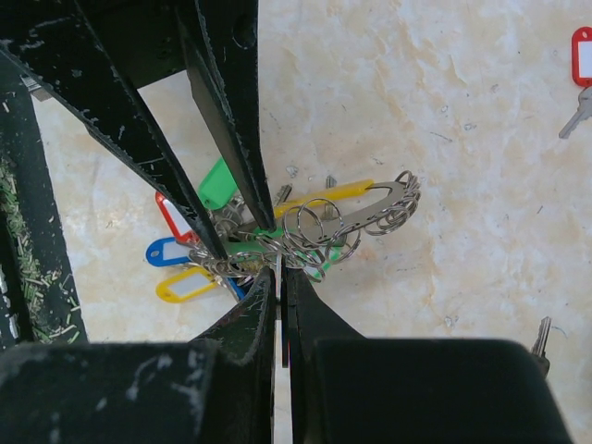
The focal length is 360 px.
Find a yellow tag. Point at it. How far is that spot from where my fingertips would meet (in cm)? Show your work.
Where the fingertips would meet: pixel (286, 274), depth ~ 14.9 cm
Yellow tag: pixel (186, 286), depth ~ 25.7 cm
Ahead = object depth - fingertip depth = 25.7 - 14.9 = 10.8 cm
Right of the fingertips ~ -7.4 cm
Down from the fingertips ~ 2.3 cm
Straight-line distance = sqrt(ahead**2 + right**2 + down**2) = sqrt(10.8**2 + (-7.4)**2 + 2.3**2) = 13.3 cm
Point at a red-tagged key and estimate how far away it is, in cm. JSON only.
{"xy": [183, 235], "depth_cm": 23.8}
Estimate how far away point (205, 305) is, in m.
0.259
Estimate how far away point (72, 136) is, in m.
0.244
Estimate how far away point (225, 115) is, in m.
0.115
